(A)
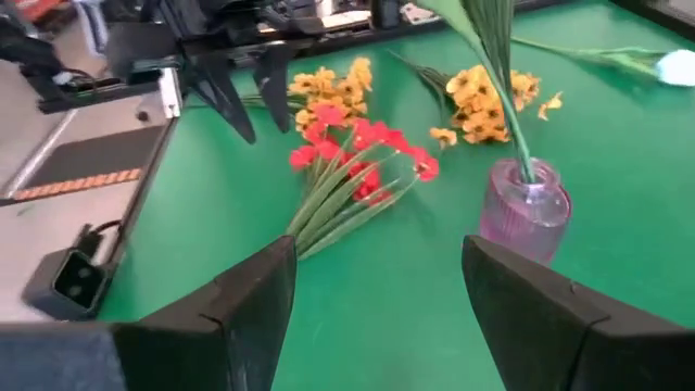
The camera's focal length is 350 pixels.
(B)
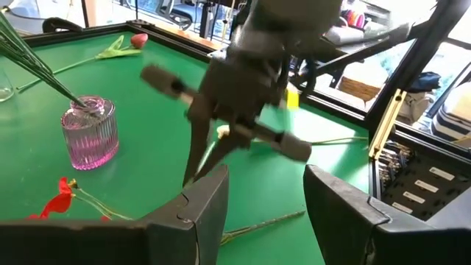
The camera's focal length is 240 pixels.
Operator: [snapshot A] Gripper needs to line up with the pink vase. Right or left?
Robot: right
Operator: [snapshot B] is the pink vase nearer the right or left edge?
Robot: left
